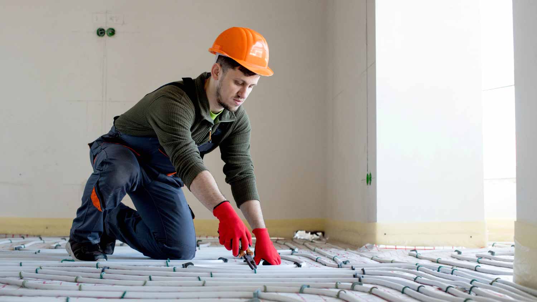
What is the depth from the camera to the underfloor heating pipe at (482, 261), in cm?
222.7
